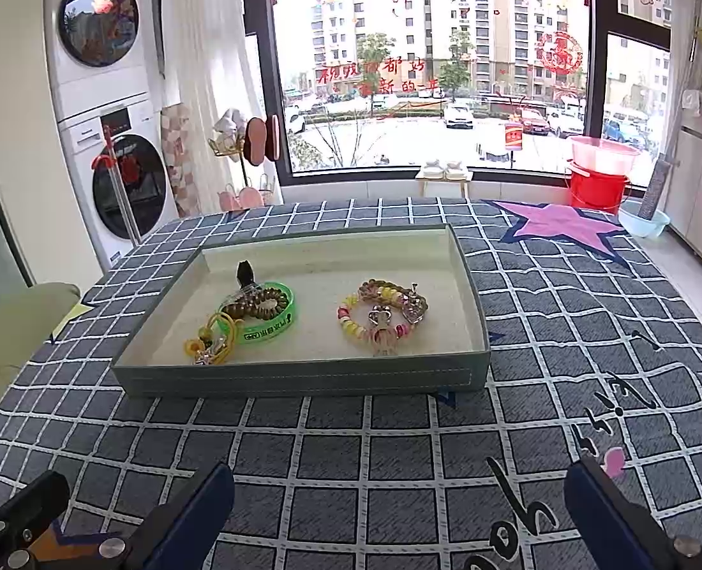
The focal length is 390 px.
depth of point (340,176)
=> 2.181 m or so.
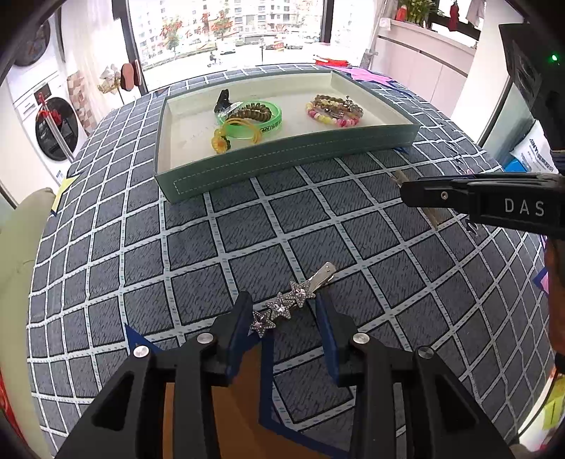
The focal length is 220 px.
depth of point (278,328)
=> 0.121 m or so.
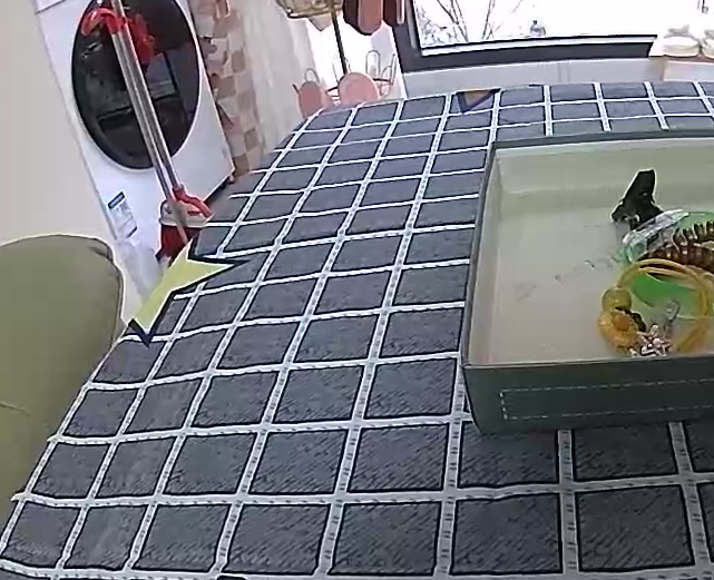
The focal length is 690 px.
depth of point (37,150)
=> 1.040 m or so.
